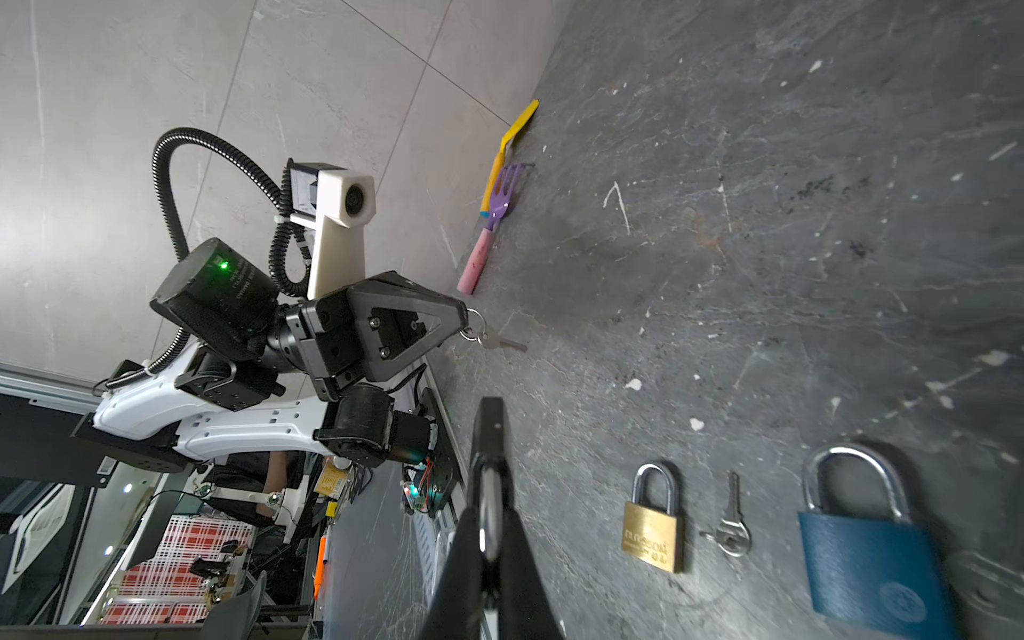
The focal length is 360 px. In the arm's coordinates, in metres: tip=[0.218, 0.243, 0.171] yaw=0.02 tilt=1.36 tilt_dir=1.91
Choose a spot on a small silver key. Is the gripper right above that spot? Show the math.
Small silver key: pixel (730, 536)
Spot straight below the gripper: (772, 577)
Gap right in the picture ≈ -0.011 m
Gap up in the picture ≈ 0.017 m
Picture right, in the arm's axes = (cos(yaw), sin(yaw)) = (cos(0.02), sin(0.02)) = (1.000, 0.020)
Picture up, in the arm's axes = (-sin(yaw), cos(yaw)) = (-0.020, 1.000)
Move = gap right × picture right + gap up × picture up = -0.011 × (1.000, 0.020) + 0.017 × (-0.020, 1.000) = (-0.011, 0.017) m
Target = tip + move = (0.218, 0.243) + (-0.011, 0.017) = (0.207, 0.260) m
Distance to move = √((-0.011)² + 0.017²) = 0.02025 m
Lined up (within 0.02 m)? 0.02025 ≥ 0.02, so no
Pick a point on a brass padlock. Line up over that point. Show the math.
Brass padlock: pixel (652, 534)
Spot straight below the gripper: (772, 577)
Gap right in the picture ≈ -0.050 m
Gap up in the picture ≈ 0.025 m
Picture right, in the arm's axes = (cos(yaw), sin(yaw)) = (cos(0.02), sin(0.02)) = (1.000, 0.020)
Picture up, in the arm's axes = (-sin(yaw), cos(yaw)) = (-0.020, 1.000)
Move = gap right × picture right + gap up × picture up = -0.050 × (1.000, 0.020) + 0.025 × (-0.020, 1.000) = (-0.051, 0.024) m
Target = tip + move = (0.218, 0.243) + (-0.051, 0.024) = (0.167, 0.267) m
Distance to move = √((-0.051)² + 0.024²) = 0.056 m
Lined up before the move (within 0.02 m)? 0.056 ≥ 0.02, so no
